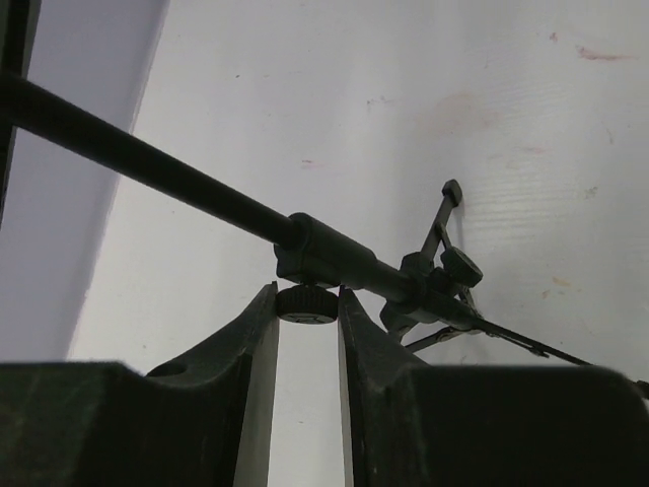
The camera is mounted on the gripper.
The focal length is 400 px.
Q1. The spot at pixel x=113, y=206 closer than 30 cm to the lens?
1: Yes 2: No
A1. 2

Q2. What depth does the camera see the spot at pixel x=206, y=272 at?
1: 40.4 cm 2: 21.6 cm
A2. 1

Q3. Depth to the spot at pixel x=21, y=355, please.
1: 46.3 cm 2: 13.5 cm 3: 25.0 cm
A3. 1

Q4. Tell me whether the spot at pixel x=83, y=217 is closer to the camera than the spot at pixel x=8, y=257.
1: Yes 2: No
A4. 2

